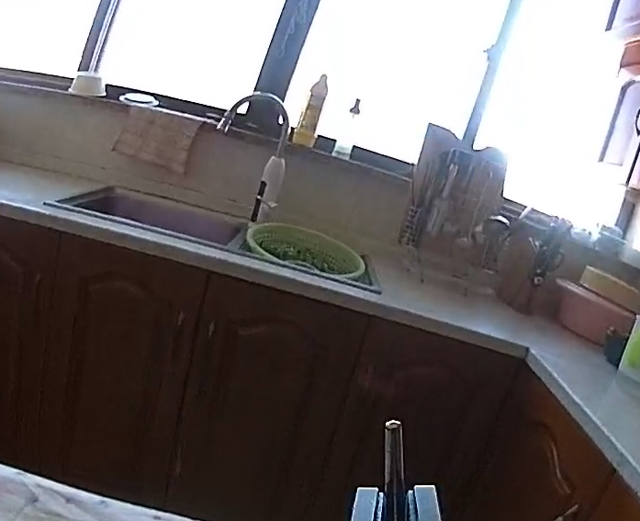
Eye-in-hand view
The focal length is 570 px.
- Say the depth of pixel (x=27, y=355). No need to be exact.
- Close to 120 cm.
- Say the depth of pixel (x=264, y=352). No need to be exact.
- Close to 120 cm.
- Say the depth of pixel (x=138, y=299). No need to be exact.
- Close to 118 cm.
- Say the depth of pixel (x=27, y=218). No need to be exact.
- Close to 114 cm.
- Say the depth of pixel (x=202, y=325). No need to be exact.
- Close to 119 cm.
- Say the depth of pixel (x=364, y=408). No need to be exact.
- Close to 122 cm.
